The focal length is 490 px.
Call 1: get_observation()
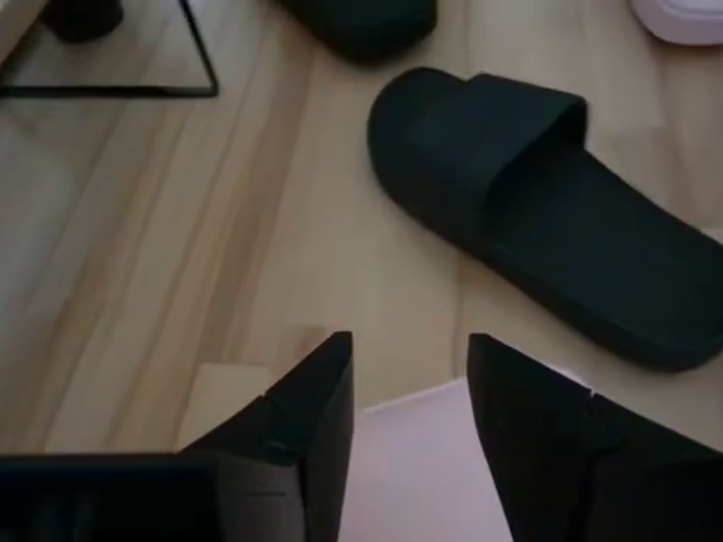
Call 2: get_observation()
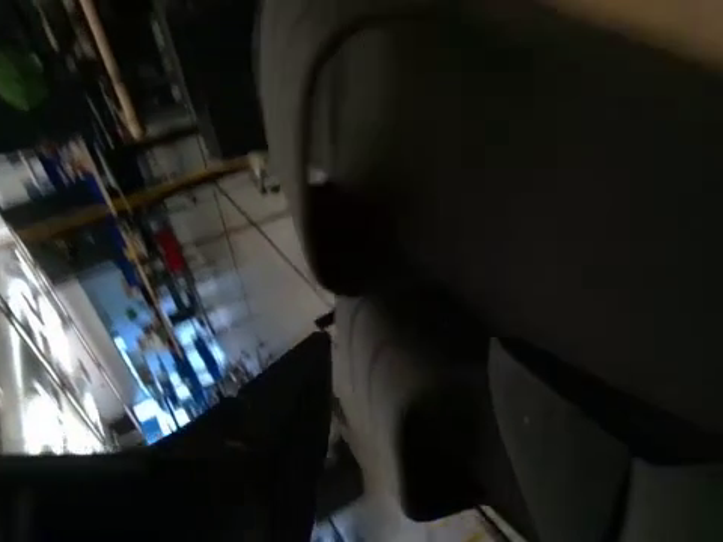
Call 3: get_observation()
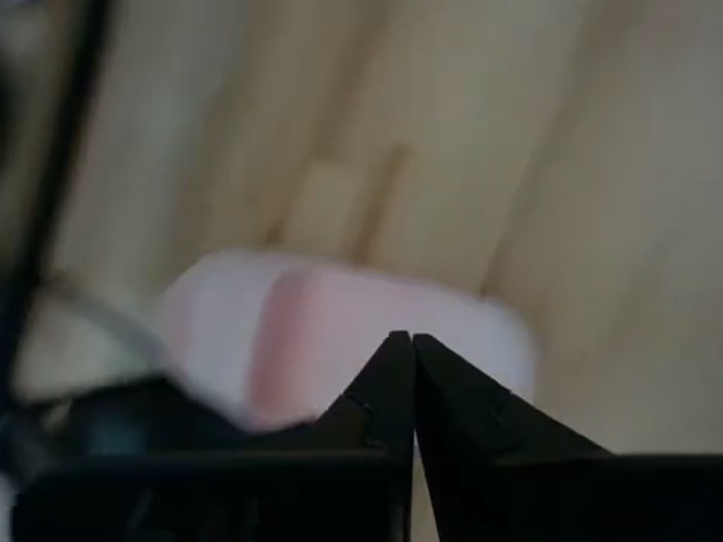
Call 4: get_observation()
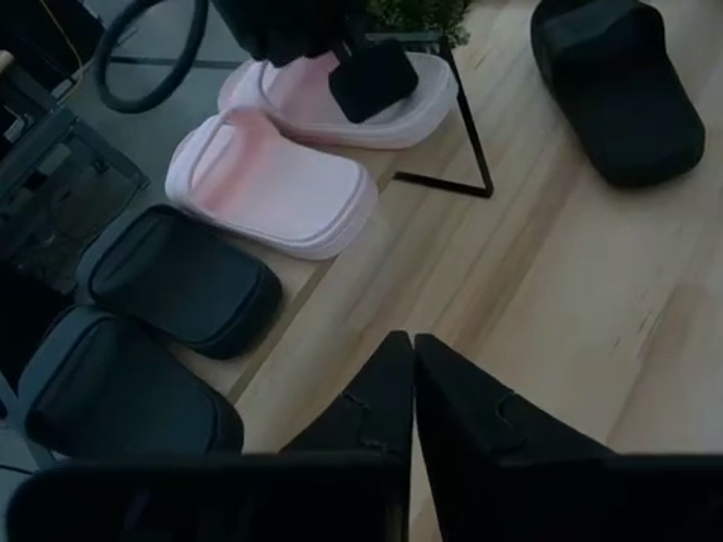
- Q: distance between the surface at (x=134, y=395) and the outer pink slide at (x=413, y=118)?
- About 0.267 m, straight-line.
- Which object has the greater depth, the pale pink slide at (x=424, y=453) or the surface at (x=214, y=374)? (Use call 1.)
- The surface at (x=214, y=374), I'd say.
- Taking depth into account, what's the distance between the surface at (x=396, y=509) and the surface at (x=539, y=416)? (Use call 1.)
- That's roughly 0.154 m.
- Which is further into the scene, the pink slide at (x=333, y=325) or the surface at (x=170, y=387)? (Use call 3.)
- The surface at (x=170, y=387) is the farther one.
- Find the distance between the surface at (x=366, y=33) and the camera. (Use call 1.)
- Close to 0.350 m.
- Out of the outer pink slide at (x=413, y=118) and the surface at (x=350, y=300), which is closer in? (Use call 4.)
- Pretty sure it's the outer pink slide at (x=413, y=118).
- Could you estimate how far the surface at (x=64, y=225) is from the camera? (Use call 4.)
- The depth is 2.655 m.
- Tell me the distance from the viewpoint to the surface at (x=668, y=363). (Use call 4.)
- Approximately 0.344 m.
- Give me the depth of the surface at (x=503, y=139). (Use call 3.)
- Maybe 0.258 m.
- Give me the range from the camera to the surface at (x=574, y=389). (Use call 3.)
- Roughly 0.241 m.
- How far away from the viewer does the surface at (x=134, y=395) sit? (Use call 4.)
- Maybe 0.313 m.
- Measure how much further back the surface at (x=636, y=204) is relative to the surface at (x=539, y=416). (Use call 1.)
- The surface at (x=636, y=204) is 0.190 m farther back.
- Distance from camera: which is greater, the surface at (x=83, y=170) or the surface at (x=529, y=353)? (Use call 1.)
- The surface at (x=83, y=170) is more distant.
